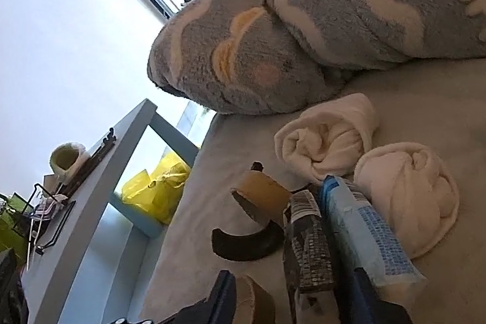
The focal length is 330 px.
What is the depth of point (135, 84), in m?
1.62
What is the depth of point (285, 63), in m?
0.29
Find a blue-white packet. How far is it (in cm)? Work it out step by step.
Location: (365, 232)
Opposite edges: (342, 261), (389, 227)
Span in pixels = √((389 - 342)² + (261 - 227)²) = 58 px
Physical span ≈ 2.3 cm
Depth = focal length · physical span / span in pixels = 330 · 2.3 / 58 = 13.1 cm
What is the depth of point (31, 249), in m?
0.66
